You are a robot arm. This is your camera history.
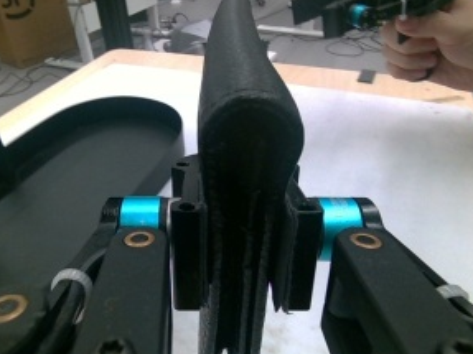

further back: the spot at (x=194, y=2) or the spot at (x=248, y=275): The spot at (x=194, y=2).
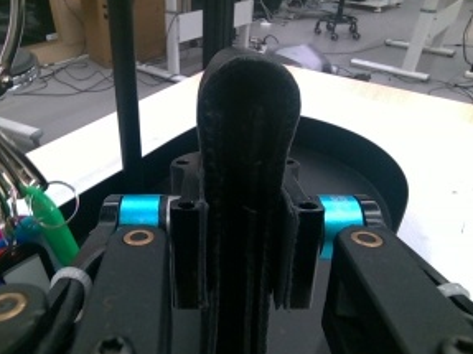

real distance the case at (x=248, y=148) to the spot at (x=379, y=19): 439 cm.
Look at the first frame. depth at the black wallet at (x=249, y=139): 8 cm.
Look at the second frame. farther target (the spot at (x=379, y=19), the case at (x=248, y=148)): The spot at (x=379, y=19).
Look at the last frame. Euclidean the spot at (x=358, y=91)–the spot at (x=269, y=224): 44 cm.
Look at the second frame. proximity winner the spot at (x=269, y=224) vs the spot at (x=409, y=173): The spot at (x=269, y=224).
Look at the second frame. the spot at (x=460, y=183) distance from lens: 29 cm.
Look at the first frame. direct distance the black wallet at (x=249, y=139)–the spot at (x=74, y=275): 4 cm.
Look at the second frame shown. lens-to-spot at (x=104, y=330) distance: 5 cm.
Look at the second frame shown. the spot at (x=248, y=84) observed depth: 8 cm.
